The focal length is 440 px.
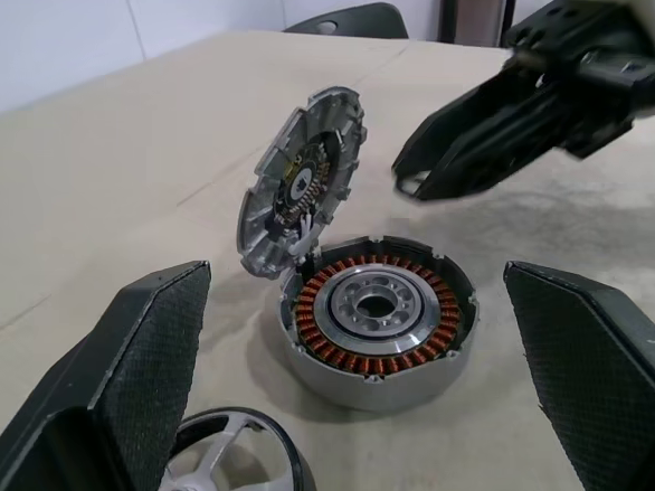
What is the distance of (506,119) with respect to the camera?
16.9 cm

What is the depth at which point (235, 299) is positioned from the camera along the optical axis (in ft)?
0.778

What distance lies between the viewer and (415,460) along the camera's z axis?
161 millimetres

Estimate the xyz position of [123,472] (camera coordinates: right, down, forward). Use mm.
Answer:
(-29, 32, 62)

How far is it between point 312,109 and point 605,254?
19.0cm

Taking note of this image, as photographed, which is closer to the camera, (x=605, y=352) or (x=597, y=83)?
(x=605, y=352)

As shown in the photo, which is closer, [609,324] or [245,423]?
[609,324]

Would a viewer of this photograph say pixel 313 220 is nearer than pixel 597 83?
No

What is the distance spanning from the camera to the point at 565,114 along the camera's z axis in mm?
167

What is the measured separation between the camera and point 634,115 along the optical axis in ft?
0.508

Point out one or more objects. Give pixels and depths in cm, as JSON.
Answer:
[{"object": "spoked rotor", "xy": [229, 480], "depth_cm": 16.1}, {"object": "motor housing", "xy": [378, 319], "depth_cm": 19.2}]

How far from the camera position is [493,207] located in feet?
0.942

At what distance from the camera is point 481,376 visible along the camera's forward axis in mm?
187

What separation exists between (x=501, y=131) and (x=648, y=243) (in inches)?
5.80

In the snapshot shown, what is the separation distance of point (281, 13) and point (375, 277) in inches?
33.94

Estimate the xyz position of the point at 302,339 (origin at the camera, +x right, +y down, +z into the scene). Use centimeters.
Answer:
(-1.1, 4.1, 19.2)

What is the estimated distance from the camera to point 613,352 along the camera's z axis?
6.7 cm

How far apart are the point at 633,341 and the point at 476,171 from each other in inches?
4.61
